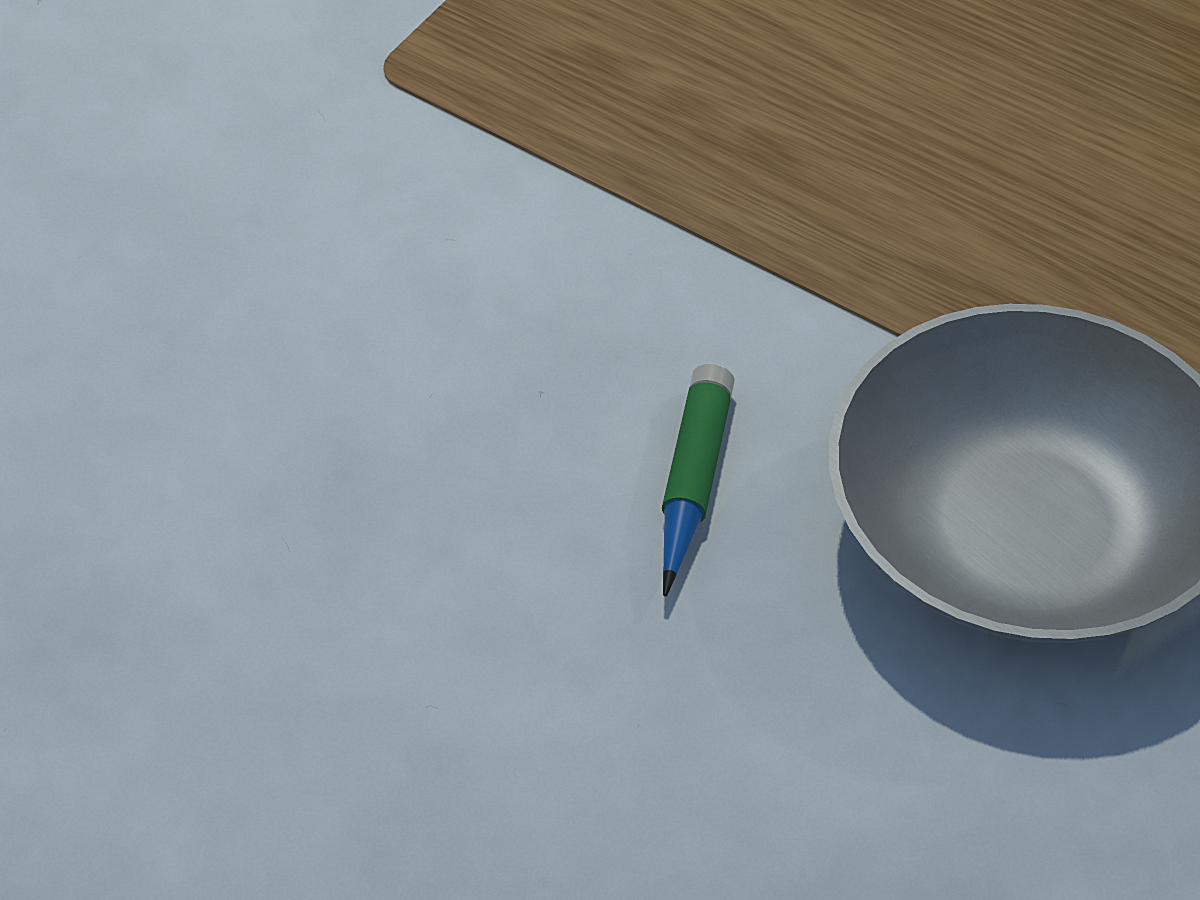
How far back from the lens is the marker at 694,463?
31.9 inches
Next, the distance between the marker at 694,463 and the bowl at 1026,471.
4.2 inches
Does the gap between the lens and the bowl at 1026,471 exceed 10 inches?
Yes
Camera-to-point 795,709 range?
30.4 inches
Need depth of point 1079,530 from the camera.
31.7 inches
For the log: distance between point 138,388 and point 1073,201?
12.8 inches
